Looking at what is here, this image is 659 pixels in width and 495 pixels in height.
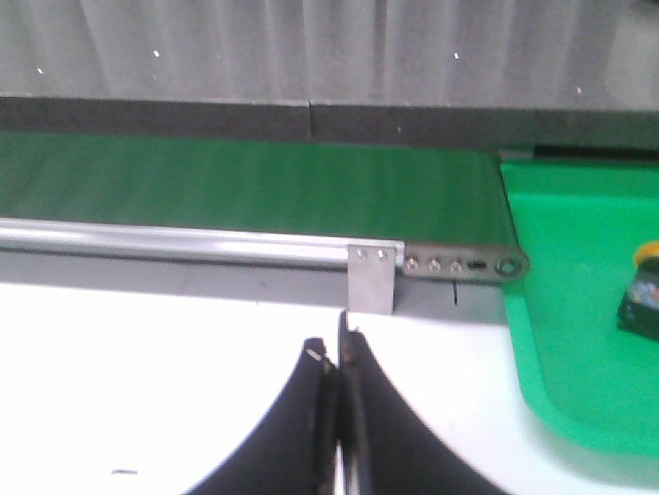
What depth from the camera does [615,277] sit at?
0.410 meters

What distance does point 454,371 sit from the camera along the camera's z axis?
0.339m

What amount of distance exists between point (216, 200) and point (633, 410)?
315 millimetres

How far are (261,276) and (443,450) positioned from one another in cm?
36.2

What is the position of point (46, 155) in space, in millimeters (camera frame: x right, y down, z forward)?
(-258, -74, 472)

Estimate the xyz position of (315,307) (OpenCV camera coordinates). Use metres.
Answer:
(-0.008, 0.056, 0.393)

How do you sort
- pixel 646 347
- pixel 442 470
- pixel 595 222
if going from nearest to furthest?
pixel 442 470
pixel 646 347
pixel 595 222

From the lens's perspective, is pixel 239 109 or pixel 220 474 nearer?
pixel 220 474

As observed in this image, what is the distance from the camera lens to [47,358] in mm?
363

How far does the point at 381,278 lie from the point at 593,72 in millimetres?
368

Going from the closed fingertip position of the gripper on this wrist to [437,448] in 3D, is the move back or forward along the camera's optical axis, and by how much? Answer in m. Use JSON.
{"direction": "back", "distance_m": 0.046}

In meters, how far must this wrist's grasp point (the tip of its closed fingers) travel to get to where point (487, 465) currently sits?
0.212

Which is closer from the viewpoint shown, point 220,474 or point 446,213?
point 220,474

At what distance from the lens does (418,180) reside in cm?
41.0

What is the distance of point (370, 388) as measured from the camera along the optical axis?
87 mm

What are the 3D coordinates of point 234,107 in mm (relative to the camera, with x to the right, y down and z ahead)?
(-93, -129, 512)

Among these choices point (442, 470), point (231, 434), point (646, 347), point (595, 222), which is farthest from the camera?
point (595, 222)

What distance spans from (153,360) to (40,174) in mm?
208

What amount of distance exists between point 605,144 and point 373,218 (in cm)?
26.2

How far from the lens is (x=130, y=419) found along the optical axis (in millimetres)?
319

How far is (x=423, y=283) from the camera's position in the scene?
0.411 meters

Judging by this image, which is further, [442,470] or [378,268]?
[378,268]

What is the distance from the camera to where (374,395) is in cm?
8.5

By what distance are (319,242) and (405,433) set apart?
279 millimetres

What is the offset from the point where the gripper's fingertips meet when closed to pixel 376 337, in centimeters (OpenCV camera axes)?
(3.3, 4.2, 25.0)

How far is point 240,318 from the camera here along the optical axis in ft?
1.272

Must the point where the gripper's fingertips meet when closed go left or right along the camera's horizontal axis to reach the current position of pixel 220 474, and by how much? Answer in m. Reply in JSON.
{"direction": "left", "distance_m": 0.017}
